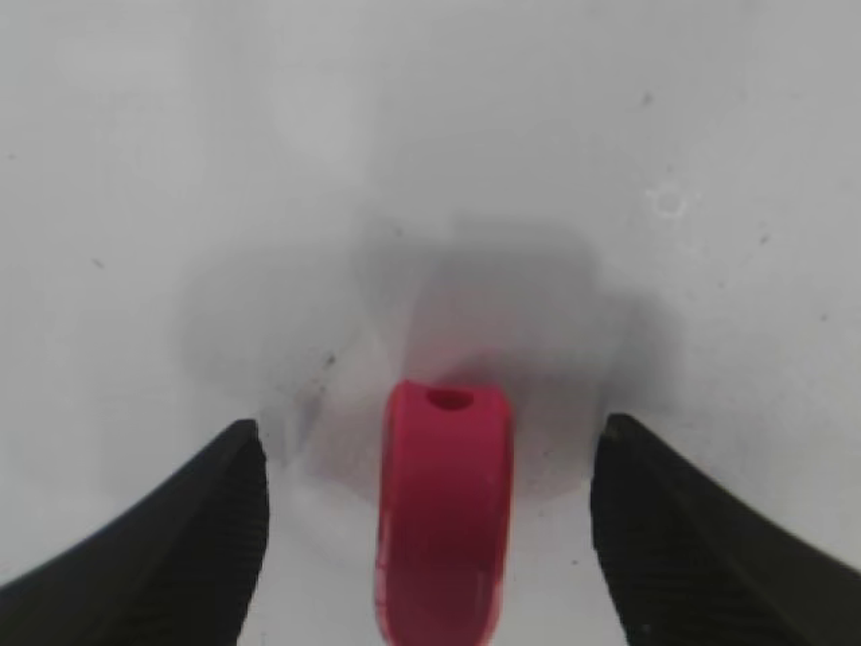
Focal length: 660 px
From the fingertips, the distance to the red sharpener at (444,512) comes to 2.5 cm.
